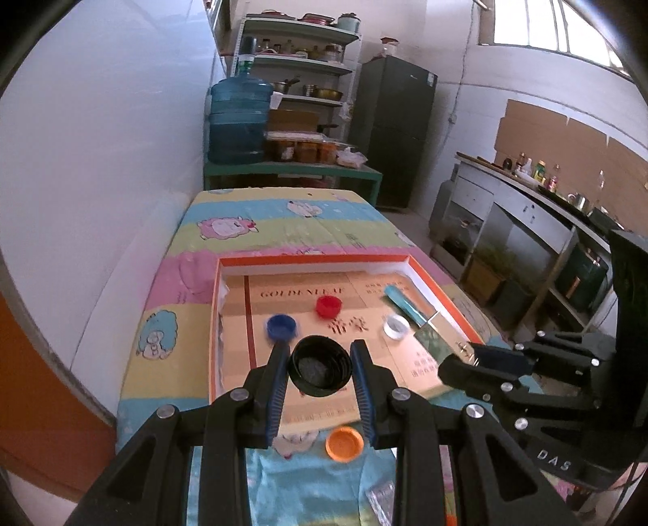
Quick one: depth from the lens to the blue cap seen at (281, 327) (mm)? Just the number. 254
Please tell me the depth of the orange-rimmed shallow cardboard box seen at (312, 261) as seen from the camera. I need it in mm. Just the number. 353
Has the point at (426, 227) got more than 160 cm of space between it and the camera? Yes
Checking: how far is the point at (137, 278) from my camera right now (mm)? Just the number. 255
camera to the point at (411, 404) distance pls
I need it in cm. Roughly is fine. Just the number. 7
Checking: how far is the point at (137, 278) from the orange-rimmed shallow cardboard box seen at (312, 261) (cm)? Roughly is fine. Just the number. 24
